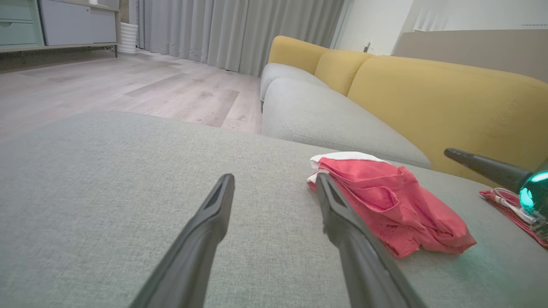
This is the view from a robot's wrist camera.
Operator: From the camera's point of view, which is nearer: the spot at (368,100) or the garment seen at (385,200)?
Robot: the garment seen at (385,200)
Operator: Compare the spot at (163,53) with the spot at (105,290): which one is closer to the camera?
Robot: the spot at (105,290)
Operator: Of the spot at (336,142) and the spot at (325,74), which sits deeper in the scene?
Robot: the spot at (325,74)
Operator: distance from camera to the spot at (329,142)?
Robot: 634 millimeters
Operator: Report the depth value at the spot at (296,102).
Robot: 884 millimeters
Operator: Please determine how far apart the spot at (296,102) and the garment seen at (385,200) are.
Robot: 733 millimeters
